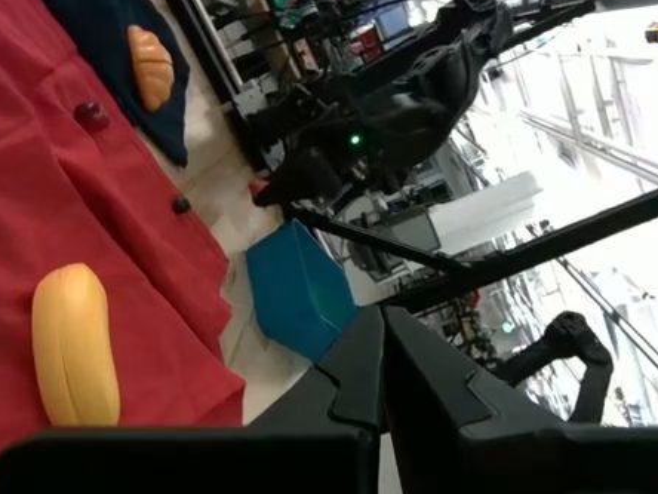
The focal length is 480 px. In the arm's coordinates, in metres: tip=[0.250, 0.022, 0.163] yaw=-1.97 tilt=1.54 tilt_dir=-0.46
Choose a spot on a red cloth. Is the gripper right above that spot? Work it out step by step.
Red cloth: pixel (24, 196)
Where the gripper would land: left of the picture
Offset right in the picture ≈ -0.065 m (measured parallel to the ground, though from here the point appears right of the landing spot)
Offset up in the picture ≈ 0.158 m
Picture right, in the arm's axes = (cos(yaw), sin(yaw)) = (cos(-1.97), sin(-1.97)) = (-0.389, -0.921)
Picture up, in the arm's axes = (-sin(yaw), cos(yaw)) = (0.921, -0.389)
Move = offset right × picture right + offset up × picture up = -0.065 × (-0.389, -0.921) + 0.158 × (0.921, -0.389) = (0.171, -0.002) m
New position = tip + move = (0.250, 0.022) + (0.171, -0.002) = (0.421, 0.020) m
Length of the move = √(0.171² + (-0.002)²) = 0.171 m
Lined up (within 0.02 m)? 0.171 ≥ 0.02, so no
